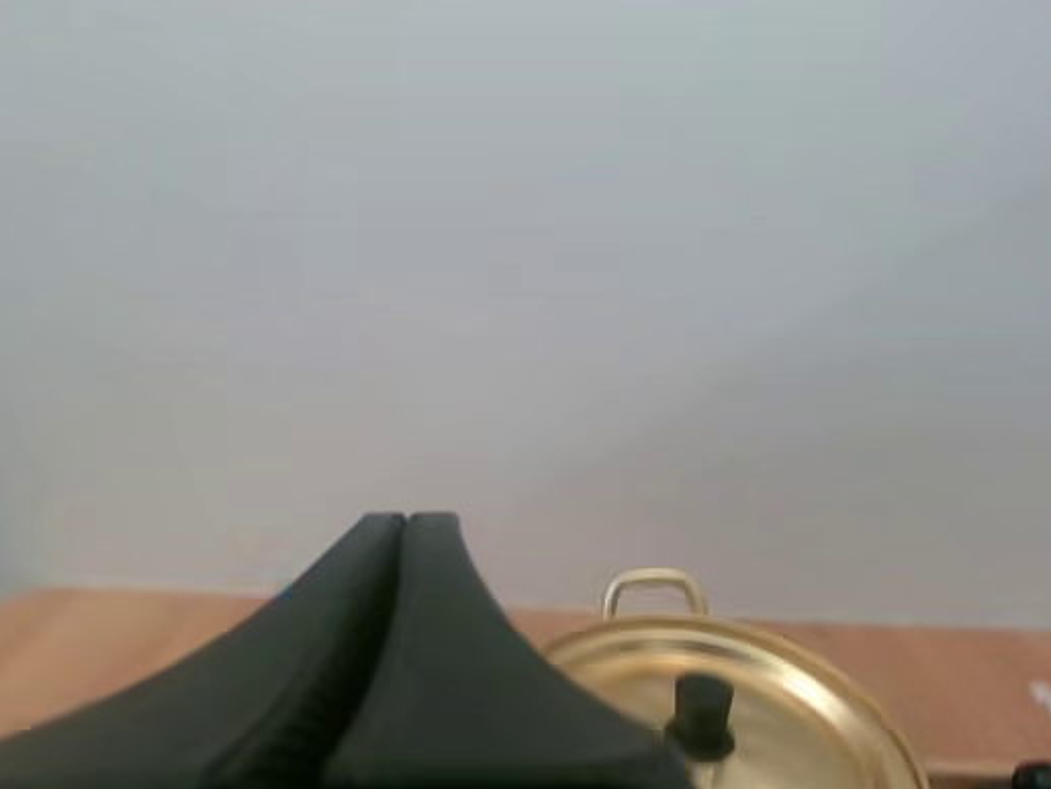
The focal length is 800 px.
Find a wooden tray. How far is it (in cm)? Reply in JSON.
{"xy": [953, 783], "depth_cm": 37.2}
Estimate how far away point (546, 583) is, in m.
0.532
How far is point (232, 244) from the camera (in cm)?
47.0
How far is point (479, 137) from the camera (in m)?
0.444
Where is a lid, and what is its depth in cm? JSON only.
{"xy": [804, 773], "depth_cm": 30.7}
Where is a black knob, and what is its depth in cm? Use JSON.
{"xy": [704, 698], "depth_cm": 30.5}
